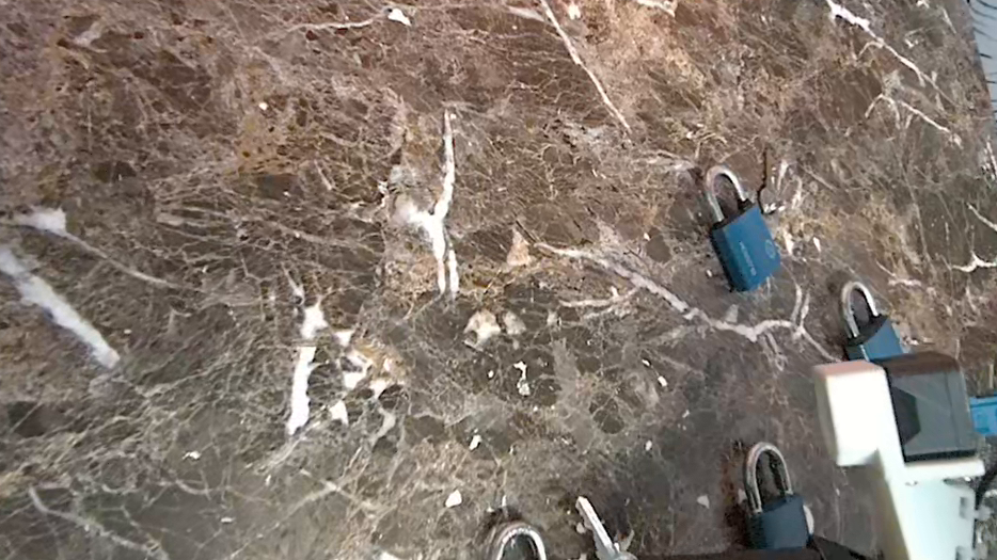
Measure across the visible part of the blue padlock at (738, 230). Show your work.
Real span ~ 6.5 cm
Edge pixels: (714, 166), (759, 284)
Span in pixels = sqrt((759 - 714)**2 + (284 - 166)**2) = 126 px
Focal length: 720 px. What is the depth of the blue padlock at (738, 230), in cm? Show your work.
Distance from the camera = focal length * real span / span in pixels = 720 * 6.5 / 126 = 37.1 cm
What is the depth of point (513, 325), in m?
0.291
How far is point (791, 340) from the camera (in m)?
0.406
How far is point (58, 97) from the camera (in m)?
0.211
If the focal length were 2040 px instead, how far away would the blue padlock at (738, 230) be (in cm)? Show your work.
Distance from the camera = focal length * real span / span in pixels = 2040 * 6.5 / 126 = 105.2 cm
